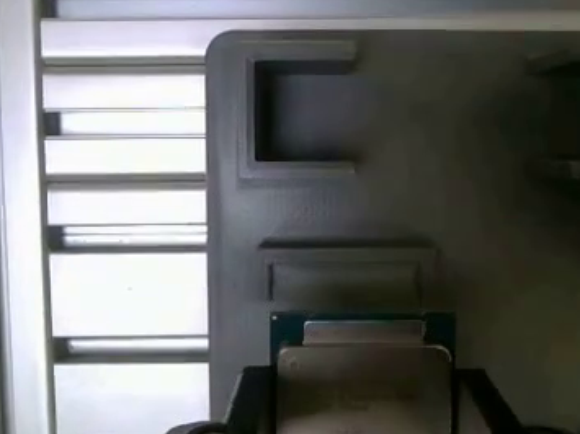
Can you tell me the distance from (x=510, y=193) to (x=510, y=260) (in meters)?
0.023

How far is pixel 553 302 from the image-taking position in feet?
0.710

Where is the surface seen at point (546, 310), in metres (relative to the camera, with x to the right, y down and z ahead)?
(0.087, 0.032, 0.217)

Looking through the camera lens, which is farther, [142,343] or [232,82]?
[142,343]

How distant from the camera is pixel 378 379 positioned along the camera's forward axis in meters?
0.150

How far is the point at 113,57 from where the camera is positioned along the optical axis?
0.715 ft

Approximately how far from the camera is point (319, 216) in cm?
21.4

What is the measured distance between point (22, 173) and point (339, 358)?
134 mm

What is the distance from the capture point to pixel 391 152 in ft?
0.695

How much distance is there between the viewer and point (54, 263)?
22.6 cm

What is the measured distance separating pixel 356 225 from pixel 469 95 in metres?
0.057

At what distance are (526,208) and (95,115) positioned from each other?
149 millimetres

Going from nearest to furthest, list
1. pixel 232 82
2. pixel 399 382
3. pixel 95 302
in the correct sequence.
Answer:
pixel 399 382
pixel 232 82
pixel 95 302

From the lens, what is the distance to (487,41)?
0.679ft

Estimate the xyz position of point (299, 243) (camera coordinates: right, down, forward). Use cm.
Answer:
(0.3, 0.9, 21.6)

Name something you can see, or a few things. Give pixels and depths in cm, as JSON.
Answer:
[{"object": "cpu", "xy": [361, 416], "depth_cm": 15.0}]

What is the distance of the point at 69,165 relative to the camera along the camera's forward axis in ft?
0.730

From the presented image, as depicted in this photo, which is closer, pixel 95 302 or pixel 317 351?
pixel 317 351
